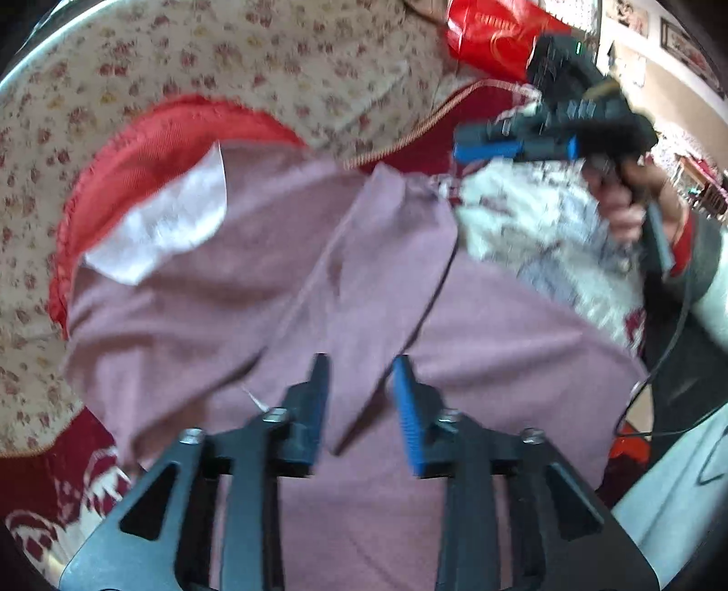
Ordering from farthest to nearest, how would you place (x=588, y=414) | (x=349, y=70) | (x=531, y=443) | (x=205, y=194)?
(x=349, y=70) → (x=205, y=194) → (x=588, y=414) → (x=531, y=443)

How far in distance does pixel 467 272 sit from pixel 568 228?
0.189 m

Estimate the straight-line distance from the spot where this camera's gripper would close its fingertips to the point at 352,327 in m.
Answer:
0.087

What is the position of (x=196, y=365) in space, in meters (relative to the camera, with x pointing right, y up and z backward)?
(-0.124, -0.051, -0.182)

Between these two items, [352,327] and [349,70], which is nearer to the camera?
[352,327]

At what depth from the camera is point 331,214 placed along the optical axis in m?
0.271

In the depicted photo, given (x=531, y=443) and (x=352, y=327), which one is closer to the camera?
(x=531, y=443)

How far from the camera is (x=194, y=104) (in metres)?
0.245

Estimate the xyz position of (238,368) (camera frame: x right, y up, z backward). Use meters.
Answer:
(-0.091, -0.053, -0.190)

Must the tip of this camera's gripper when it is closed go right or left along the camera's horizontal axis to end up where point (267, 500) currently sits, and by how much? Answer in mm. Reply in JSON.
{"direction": "left", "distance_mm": 21}

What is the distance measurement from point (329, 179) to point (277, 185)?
6.2cm

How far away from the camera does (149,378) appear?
0.533ft

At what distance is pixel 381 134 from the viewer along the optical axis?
0.480 metres

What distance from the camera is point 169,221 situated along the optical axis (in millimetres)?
216

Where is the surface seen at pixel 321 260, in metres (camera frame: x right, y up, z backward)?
(-0.035, 0.033, -0.244)

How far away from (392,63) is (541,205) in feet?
1.506

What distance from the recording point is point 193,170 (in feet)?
0.767

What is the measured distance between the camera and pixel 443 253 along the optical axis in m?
0.257

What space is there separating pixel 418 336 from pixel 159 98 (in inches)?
18.88

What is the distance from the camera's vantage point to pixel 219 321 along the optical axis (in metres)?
0.206

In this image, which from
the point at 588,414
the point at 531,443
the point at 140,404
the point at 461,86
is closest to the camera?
the point at 531,443

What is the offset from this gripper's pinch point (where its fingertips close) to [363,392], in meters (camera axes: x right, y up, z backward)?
(0.002, -0.030, -0.054)

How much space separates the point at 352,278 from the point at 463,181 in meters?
0.252

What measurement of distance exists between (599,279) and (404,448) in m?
0.295

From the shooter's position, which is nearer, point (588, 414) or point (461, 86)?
point (588, 414)

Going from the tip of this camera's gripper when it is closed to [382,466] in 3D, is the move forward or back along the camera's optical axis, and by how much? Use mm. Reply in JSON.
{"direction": "forward", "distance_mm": 23}

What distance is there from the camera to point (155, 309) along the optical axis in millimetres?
192
